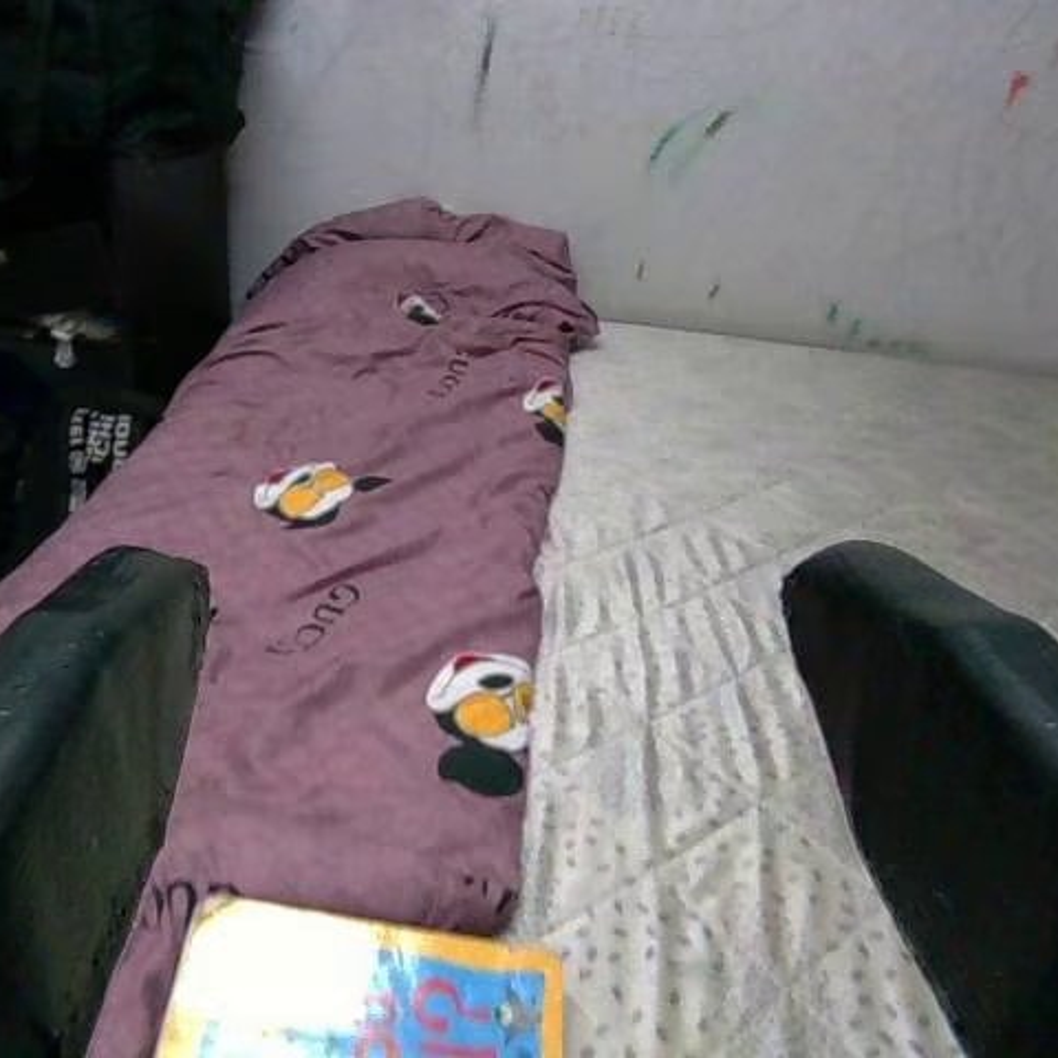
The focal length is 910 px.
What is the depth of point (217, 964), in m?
0.421
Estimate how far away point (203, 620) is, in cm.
10.4
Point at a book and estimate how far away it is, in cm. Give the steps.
Position in the image: (362, 992)
Endpoints: (177, 976), (563, 976)
Apparent span = 563 − 177 = 386 px
Real span ≈ 18.4 cm
Distance = focal length × real span / apparent span = 910 × 18.4 / 386 = 43.4 cm
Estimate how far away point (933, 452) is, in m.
1.086
